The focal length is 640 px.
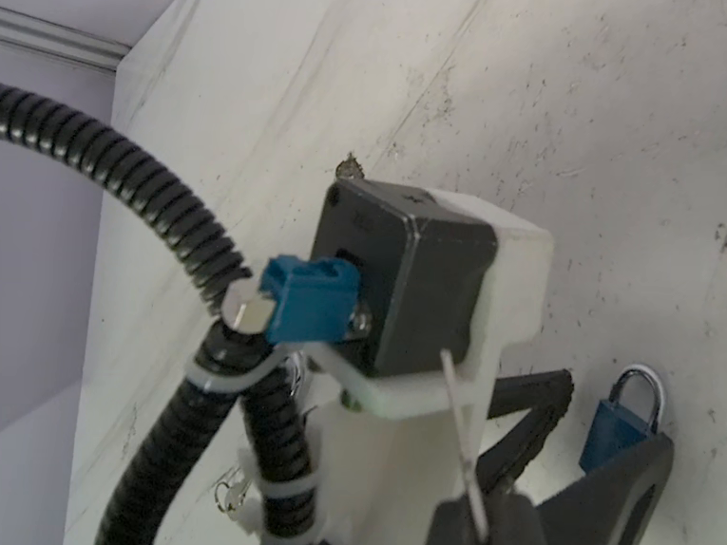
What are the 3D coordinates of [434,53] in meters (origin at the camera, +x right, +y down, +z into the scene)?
(0.040, -0.112, 0.334)

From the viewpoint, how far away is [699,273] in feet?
0.68

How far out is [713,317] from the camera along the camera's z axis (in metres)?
0.20

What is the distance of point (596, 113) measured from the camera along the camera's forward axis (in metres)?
0.24

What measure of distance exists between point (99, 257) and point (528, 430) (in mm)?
676

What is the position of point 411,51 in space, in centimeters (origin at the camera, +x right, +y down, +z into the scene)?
(2.9, -11.7, 35.0)

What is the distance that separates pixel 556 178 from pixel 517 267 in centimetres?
14.4

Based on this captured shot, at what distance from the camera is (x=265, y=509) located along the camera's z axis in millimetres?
150

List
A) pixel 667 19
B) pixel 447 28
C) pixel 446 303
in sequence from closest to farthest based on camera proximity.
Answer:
1. pixel 446 303
2. pixel 667 19
3. pixel 447 28

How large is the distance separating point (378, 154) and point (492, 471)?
0.632 ft

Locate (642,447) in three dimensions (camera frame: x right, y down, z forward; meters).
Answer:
(0.088, 0.051, 0.197)

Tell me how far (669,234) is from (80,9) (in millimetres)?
791

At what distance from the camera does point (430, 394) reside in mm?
131

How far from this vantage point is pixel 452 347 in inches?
5.17

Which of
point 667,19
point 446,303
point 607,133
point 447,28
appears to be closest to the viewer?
point 446,303

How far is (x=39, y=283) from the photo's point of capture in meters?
0.83

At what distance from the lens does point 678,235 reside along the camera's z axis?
21.4 cm

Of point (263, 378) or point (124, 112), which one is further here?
point (124, 112)

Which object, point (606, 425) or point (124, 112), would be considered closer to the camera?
point (606, 425)

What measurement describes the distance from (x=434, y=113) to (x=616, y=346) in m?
0.15

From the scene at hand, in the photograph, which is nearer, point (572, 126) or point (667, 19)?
point (667, 19)

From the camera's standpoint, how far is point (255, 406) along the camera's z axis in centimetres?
13.6

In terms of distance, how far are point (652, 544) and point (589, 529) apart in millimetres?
73
